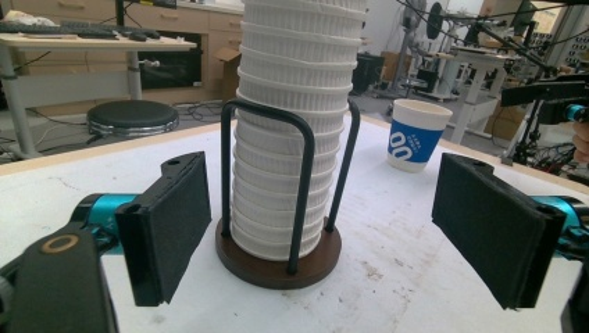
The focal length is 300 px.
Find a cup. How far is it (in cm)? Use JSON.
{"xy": [420, 118], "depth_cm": 40.1}
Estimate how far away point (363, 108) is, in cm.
338.0
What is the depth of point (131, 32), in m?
1.411
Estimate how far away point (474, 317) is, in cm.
21.9
